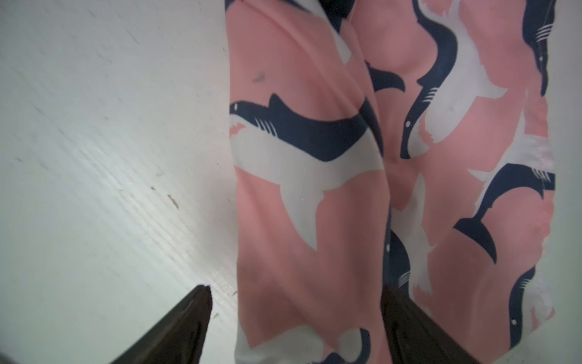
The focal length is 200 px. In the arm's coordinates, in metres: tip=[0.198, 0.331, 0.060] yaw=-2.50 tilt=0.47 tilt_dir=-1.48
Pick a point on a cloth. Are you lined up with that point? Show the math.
Cloth: at (417, 150)
Going straight down, the gripper lands at: (272, 251)
Error right in the image: about 0.111 m
Error up in the image: about 0.069 m
Image right, in the arm's axes = (cos(yaw), sin(yaw)) = (cos(-2.50), sin(-2.50)) = (-0.801, -0.598)
Image up, in the arm's axes = (-sin(yaw), cos(yaw)) = (0.598, -0.801)
Move = error right * image right + error up * image up = 0.111 * (-0.801, -0.598) + 0.069 * (0.598, -0.801) = (-0.048, -0.122) m
Goal = tip + move = (0.198, 0.331) + (-0.048, -0.122) = (0.150, 0.209) m
Distance to move = sqrt((-0.048)^2 + (-0.122)^2) = 0.131 m
Lined up (within 0.02 m)? 0.131 >= 0.02, so no
